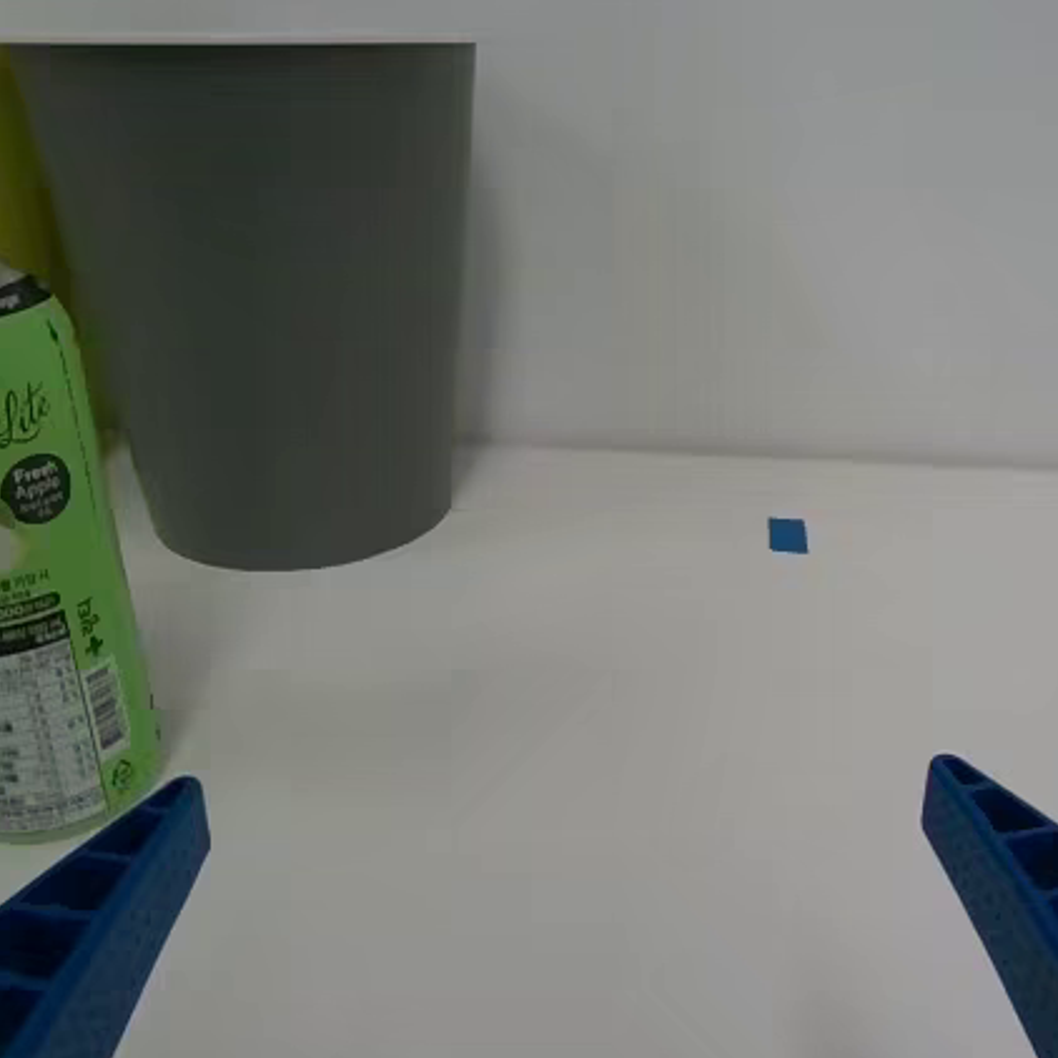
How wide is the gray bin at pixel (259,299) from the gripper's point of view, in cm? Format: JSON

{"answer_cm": 16.7}

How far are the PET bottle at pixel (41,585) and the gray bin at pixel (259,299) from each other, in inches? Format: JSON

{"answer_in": 6.7}

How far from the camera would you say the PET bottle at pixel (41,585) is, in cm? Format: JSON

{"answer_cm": 27.1}

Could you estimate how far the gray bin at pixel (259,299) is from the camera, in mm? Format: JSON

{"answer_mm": 400}

